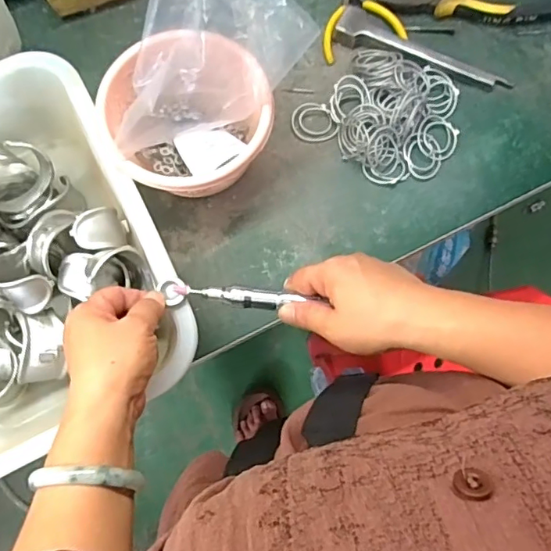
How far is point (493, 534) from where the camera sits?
0.535ft

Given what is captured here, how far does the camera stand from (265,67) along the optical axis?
445mm

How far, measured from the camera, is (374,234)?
0.511m

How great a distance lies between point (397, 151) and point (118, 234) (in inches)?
10.93

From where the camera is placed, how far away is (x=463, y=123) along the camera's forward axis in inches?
21.01

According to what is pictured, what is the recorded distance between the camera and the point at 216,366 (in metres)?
1.255

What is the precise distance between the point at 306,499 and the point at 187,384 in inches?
42.27

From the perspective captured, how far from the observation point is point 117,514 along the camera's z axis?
31.5 cm

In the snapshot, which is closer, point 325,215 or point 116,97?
point 116,97

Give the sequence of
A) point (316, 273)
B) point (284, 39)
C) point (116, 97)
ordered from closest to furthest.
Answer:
point (316, 273), point (284, 39), point (116, 97)

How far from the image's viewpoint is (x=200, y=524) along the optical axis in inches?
7.71

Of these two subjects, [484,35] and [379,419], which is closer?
[379,419]

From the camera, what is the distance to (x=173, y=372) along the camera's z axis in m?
0.400

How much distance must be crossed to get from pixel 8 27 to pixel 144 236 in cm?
26.4

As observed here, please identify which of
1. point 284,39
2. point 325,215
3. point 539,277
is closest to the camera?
point 284,39

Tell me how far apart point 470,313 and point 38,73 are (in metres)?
0.419

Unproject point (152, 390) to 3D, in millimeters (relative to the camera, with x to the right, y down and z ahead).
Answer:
(-91, 85, 391)

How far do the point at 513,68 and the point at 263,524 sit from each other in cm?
53.4

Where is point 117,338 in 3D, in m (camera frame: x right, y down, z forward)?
(-0.104, 0.041, 0.350)

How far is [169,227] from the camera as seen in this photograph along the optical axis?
51.9cm

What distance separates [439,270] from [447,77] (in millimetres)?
689

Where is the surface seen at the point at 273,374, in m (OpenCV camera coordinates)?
(-0.006, 0.236, 1.260)

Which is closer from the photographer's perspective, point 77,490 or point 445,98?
point 77,490
